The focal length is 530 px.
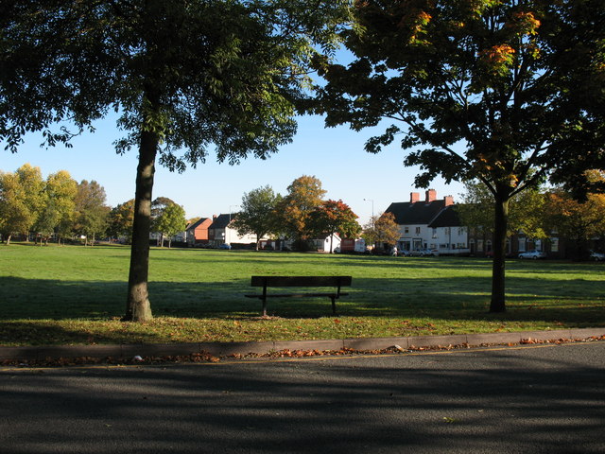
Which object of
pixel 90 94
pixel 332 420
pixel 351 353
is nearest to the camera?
pixel 332 420

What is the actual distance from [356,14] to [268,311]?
705 cm

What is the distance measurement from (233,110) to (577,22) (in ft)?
25.4

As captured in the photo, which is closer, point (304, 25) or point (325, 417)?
point (325, 417)

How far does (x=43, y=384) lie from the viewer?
19.6 feet

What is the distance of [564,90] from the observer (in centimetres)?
1219

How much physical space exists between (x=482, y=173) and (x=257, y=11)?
5.87 metres

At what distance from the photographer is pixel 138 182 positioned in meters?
10.4

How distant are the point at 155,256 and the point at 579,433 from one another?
154 ft

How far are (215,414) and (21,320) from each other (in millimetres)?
6709

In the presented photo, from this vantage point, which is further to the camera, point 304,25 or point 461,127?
point 461,127

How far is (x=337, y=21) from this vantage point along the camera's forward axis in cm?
959

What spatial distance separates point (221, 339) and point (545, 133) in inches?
351

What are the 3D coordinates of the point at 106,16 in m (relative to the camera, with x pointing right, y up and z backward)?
(-3.44, 3.68, -9.27)

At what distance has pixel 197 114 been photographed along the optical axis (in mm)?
11164

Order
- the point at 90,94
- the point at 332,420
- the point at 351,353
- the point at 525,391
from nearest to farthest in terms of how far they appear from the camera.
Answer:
the point at 332,420 < the point at 525,391 < the point at 351,353 < the point at 90,94

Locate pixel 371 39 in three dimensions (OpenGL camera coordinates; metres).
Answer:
(1.63, 4.40, -12.42)

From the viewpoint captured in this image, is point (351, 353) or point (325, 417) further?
point (351, 353)

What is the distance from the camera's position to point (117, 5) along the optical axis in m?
9.15

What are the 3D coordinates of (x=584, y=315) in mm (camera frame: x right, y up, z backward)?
(6662, -2087, -12500)

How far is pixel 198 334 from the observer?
9.09 m

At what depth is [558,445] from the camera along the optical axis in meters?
4.38

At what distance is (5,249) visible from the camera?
57125mm
